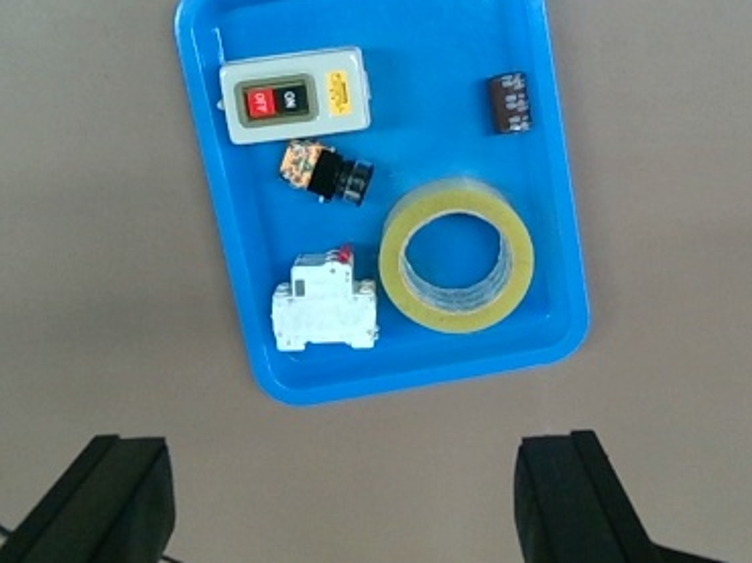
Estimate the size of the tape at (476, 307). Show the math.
Actual size ≈ 11.6 cm
Edges: (399, 201), (510, 312)
Apparent size = √((510 - 399)² + (312 - 201)²) = 157 px
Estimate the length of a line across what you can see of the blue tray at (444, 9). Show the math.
Actual size ≈ 26.3 cm
Edges: (215, 200), (564, 135)
Apparent size = √((564 - 215)² + (200 - 135)²) = 355 px
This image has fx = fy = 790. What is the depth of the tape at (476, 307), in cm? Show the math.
Depth = focal length × actual size / apparent size = 790 × 11.6 / 157 = 58.4 cm
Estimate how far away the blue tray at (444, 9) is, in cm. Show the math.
Depth = focal length × actual size / apparent size = 790 × 26.3 / 355 = 58.5 cm
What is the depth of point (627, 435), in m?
0.657
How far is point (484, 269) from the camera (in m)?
0.630
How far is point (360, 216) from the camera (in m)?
0.621
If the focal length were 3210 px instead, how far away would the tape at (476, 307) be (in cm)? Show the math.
Depth = focal length × actual size / apparent size = 3210 × 11.6 / 157 = 237.2 cm
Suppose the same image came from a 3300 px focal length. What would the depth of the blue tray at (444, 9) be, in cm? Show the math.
Depth = focal length × actual size / apparent size = 3300 × 26.3 / 355 = 244.5 cm
